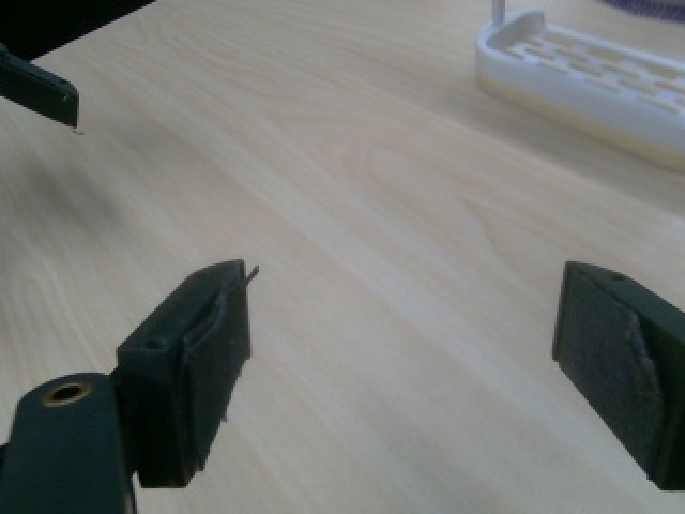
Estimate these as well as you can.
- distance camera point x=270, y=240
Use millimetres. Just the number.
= 248
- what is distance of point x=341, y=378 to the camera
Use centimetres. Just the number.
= 19.2
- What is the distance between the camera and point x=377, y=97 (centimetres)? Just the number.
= 31.1
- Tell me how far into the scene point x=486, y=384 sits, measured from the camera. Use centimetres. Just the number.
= 17.7
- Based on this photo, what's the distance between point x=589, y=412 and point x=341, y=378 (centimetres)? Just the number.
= 9.4
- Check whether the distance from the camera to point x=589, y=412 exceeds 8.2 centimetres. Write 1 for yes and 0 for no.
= 1
